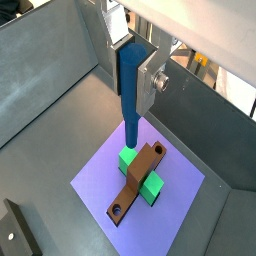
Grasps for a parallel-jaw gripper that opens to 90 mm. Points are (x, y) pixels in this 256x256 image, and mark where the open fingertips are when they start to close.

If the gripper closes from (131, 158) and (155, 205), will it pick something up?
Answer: Yes

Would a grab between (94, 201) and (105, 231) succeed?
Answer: No

